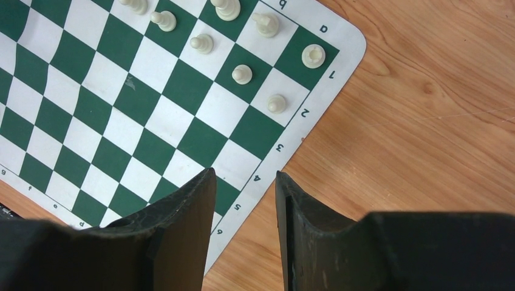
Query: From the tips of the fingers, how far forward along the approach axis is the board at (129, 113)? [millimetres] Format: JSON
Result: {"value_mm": 100}
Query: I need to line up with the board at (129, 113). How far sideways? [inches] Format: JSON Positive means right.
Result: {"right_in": -4.5}
